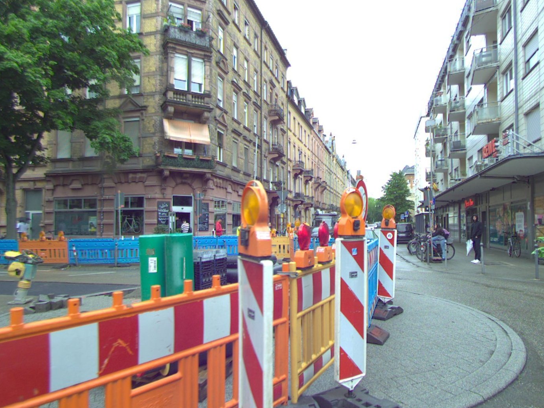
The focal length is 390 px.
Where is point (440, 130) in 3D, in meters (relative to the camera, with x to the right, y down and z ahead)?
(15.17, -6.37, 34.89)

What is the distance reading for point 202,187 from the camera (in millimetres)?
23224

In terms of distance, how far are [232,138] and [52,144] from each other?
11213 mm

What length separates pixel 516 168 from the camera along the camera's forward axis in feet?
49.0

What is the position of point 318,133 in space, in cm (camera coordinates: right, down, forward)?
(819, -1196, 6824)

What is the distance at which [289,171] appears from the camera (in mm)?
44864

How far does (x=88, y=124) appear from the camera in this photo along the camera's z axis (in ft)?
59.4

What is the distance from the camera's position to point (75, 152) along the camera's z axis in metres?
23.9

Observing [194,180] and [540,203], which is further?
[194,180]

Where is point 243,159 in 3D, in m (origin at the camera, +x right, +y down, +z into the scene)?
(-2.17, -3.25, 29.67)

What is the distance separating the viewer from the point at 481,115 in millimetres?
23420

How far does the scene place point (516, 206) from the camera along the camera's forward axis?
59.6 ft

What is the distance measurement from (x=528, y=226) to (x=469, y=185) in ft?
17.4

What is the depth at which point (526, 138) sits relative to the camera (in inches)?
619

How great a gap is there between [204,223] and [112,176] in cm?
589

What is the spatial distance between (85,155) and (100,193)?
252cm

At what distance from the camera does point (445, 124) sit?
120 feet

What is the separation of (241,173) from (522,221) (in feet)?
59.9

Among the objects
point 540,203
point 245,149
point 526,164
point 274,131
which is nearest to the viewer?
point 526,164

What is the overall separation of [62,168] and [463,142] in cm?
2751

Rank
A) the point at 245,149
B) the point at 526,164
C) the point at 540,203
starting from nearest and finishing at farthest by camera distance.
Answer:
the point at 526,164 < the point at 540,203 < the point at 245,149

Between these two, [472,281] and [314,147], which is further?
[314,147]

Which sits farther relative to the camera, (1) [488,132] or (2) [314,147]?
(2) [314,147]
